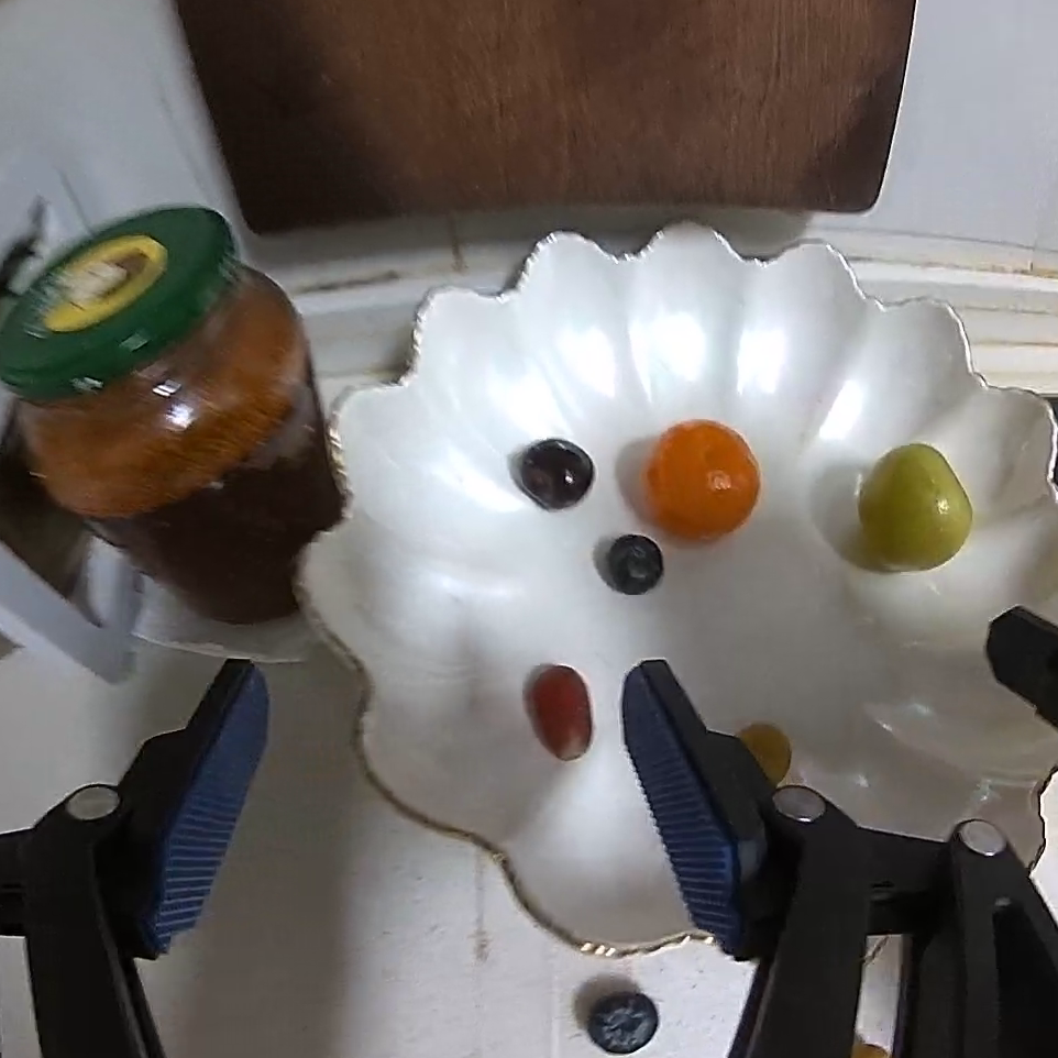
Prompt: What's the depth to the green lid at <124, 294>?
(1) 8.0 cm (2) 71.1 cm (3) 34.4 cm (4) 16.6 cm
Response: 4

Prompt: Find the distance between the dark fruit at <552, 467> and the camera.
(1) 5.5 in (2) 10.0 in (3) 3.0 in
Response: 2

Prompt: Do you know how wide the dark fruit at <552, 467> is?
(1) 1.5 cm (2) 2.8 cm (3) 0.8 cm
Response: 2

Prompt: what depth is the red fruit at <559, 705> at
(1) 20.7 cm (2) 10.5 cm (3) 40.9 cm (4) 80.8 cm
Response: 1

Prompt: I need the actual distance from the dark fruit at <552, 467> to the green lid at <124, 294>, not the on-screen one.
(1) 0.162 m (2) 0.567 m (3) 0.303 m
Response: 1

